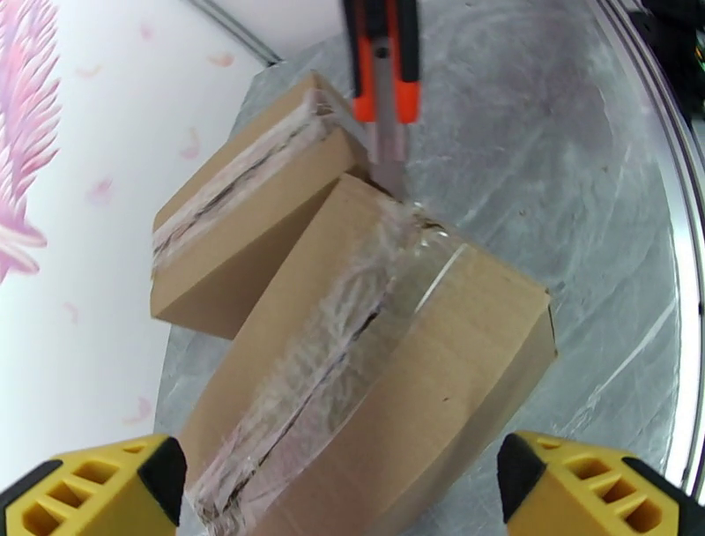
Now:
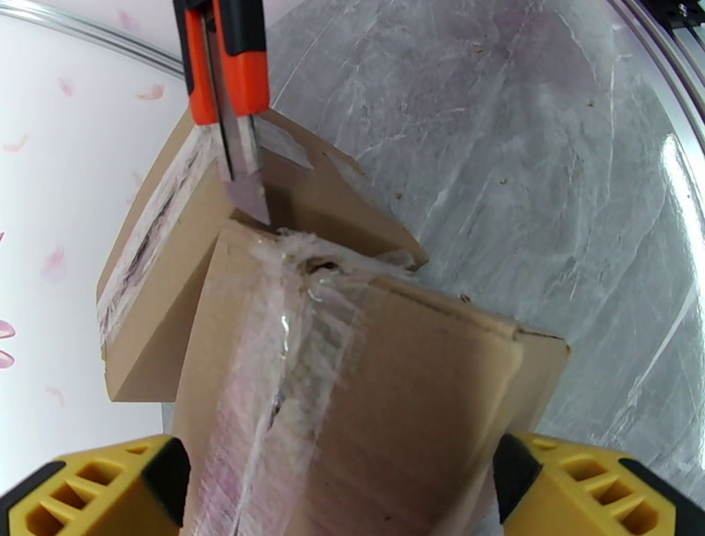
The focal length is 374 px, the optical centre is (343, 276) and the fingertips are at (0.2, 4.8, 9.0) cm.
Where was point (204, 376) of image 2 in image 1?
[295, 290]
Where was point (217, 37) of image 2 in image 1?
[388, 64]
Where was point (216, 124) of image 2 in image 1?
[373, 123]
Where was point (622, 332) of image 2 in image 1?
[591, 347]
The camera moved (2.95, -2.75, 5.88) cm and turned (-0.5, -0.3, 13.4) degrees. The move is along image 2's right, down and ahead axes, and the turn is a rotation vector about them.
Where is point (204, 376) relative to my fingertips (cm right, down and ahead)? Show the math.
Match in image 1: (295, 290)
Lens distortion: too large to triangulate
Estimated depth ≈ 14.3 cm
Right of the camera ≈ -5.8 cm
Down from the camera ≈ 4.2 cm
From the fingertips = (right, down, depth) − fingertips = (-5.8, 4.2, 14.3) − (0.2, 4.8, 9.0) = (-6.0, -0.6, 5.3) cm
Would closing now pinch that exact spot? no
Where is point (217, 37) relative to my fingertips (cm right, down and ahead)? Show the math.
Match in image 1: (388, 64)
Lens distortion: too large to triangulate
Estimated depth ≈ 9.6 cm
Right of the camera ≈ -4.1 cm
Down from the camera ≈ -7.8 cm
From the fingertips = (right, down, depth) − fingertips = (-4.1, -7.8, 9.6) − (0.2, 4.8, 9.0) = (-4.3, -12.6, 0.6) cm
Would closing now pinch that exact spot? no
